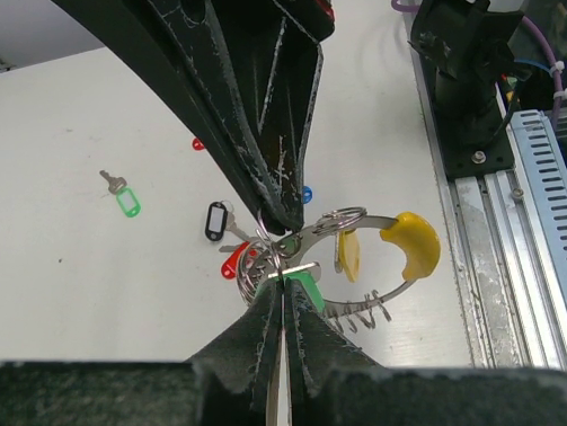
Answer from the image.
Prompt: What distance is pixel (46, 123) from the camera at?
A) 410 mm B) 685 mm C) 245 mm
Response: B) 685 mm

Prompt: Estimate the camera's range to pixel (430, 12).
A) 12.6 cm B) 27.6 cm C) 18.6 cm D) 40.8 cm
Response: D) 40.8 cm

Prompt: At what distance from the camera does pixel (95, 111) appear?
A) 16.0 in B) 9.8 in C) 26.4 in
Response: C) 26.4 in

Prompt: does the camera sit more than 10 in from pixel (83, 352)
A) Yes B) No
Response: A) Yes

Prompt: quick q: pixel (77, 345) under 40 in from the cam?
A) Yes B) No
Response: A) Yes

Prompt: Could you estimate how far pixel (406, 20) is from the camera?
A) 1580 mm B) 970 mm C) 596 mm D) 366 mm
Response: C) 596 mm

